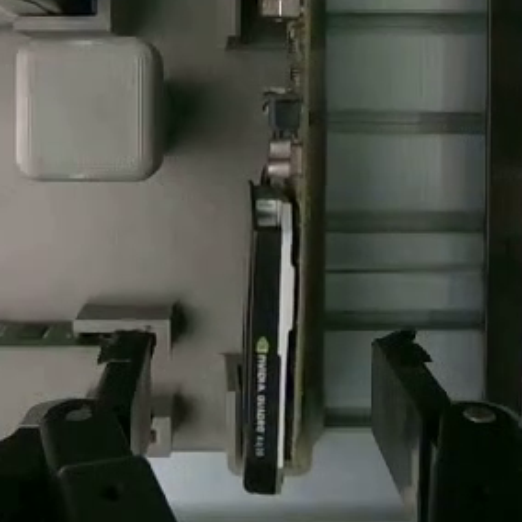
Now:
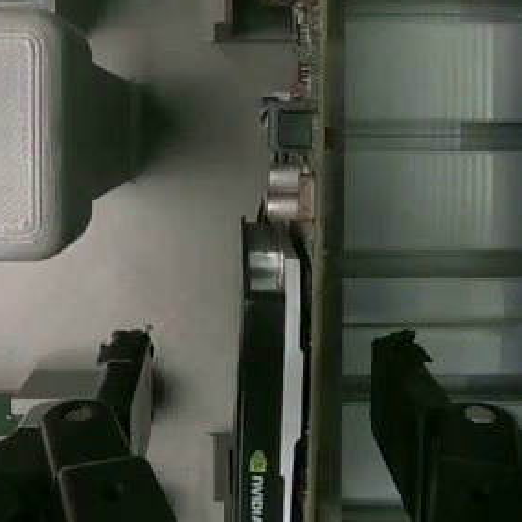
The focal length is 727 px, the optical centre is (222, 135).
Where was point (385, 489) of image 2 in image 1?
[359, 399]
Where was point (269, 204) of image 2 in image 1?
[269, 168]
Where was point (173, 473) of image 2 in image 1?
[192, 385]
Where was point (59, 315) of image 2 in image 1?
[104, 261]
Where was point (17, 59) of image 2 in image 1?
[128, 66]
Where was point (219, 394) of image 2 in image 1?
[229, 323]
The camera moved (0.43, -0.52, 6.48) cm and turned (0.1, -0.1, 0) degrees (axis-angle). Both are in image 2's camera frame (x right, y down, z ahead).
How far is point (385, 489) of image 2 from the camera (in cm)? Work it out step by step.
In image 1: (359, 399)
Lens distortion: small
Corrected for the turn = (359, 399) rotated by (-0.1, 0.1, 0) degrees = (360, 401)
Shift in y = 401 - 489 = -88 px
Pixels from centre = 401 - 135 = 266 px
Depth = (focal length × move down - pixels from centre × move ahead) / shift = (727 × (-0.52) - 266 × 6.48) / (-88) = (-378.04 - 1723.68) / (-88) = -2101.72 / (-88) = 23.9 cm
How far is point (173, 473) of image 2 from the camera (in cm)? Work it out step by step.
In image 1: (192, 385)
Lens distortion: small
Corrected for the turn = (192, 385) rotated by (-0.1, 0.1, 0) degrees = (193, 386)
Shift in y = 386 - 473 = -87 px
Pixels from centre = 386 - 135 = 251 px
Depth = (focal length × move down - pixels from centre × move ahead) / shift = (727 × (-0.52) - 251 × 6.48) / (-87) = (-378.04 - 1626.48) / (-87) = -2004.52 / (-87) = 23.0 cm
